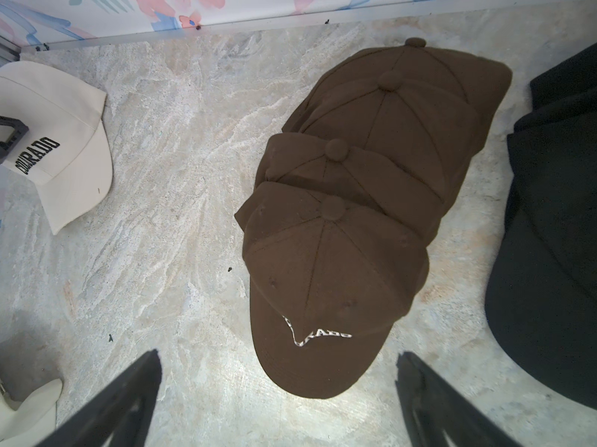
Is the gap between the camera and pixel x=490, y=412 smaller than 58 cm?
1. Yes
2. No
1.
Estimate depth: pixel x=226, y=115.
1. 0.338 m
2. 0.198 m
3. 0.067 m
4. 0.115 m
1.
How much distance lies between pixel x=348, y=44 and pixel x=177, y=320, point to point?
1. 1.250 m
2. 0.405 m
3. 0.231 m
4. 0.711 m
2.
